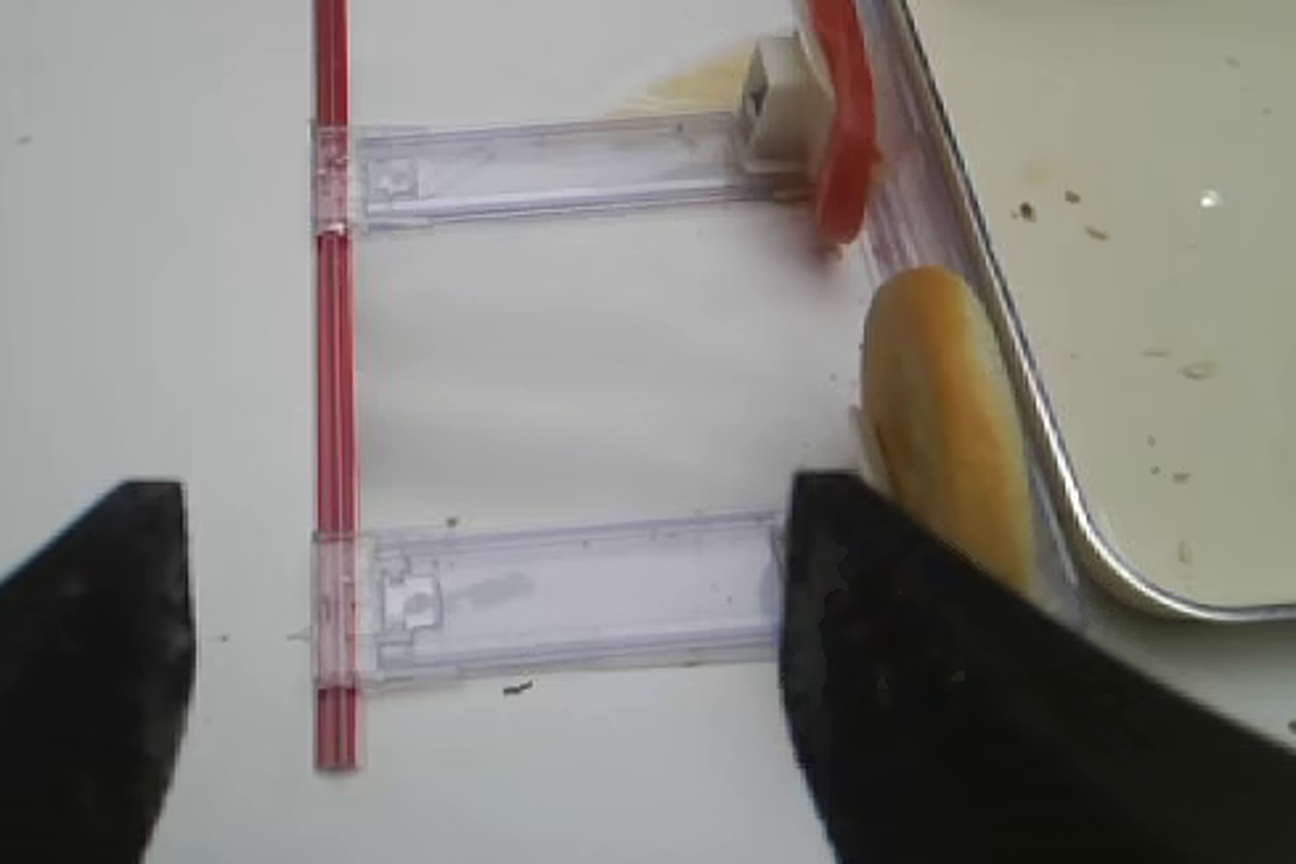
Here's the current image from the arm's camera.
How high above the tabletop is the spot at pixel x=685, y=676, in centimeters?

0.0 centimeters

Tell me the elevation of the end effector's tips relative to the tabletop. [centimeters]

21.0 centimeters

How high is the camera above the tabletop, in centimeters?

32.7 centimeters

